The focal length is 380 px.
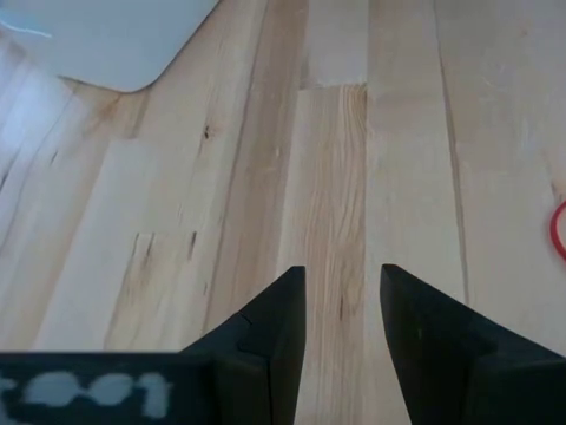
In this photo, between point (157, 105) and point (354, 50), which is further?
point (157, 105)

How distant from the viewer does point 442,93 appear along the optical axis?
0.212 m

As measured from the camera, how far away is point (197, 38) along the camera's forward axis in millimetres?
302

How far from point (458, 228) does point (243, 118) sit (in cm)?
14.6

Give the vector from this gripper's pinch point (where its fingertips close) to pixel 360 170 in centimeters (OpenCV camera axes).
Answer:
(2.4, -4.3, 9.6)

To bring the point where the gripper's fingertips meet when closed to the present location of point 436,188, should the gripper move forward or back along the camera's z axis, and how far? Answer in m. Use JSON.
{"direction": "forward", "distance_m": 0.078}

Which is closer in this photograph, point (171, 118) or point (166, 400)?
point (166, 400)

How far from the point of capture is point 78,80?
319 millimetres

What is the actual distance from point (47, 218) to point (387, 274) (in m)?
0.237

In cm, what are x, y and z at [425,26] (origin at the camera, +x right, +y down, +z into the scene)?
(9.2, -12.1, 24.1)

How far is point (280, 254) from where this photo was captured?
0.195 meters

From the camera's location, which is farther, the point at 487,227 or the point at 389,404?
the point at 487,227

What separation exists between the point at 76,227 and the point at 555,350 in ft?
0.850

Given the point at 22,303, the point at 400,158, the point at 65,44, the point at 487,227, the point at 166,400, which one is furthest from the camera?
the point at 65,44

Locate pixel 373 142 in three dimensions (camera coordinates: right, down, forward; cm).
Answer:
(5.0, -3.9, 21.0)

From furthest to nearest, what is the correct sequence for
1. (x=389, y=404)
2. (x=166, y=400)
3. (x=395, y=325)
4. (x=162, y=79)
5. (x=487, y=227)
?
(x=162, y=79) > (x=487, y=227) > (x=389, y=404) > (x=395, y=325) > (x=166, y=400)

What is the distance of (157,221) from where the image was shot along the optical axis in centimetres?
22.8

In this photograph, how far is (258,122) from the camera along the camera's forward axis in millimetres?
242

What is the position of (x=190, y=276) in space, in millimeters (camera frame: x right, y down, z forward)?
(-48, 34, 204)

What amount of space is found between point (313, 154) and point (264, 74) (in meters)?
0.079

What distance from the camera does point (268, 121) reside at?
24.0 centimetres

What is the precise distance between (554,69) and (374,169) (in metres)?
0.115

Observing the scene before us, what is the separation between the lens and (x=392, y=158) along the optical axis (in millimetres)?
202

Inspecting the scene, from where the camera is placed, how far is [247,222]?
8.25 inches

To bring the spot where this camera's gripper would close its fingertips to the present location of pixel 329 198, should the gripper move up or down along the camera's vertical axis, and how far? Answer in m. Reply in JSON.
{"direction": "up", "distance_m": 0.027}

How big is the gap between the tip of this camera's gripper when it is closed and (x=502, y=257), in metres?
0.096

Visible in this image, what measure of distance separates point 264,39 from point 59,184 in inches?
6.84
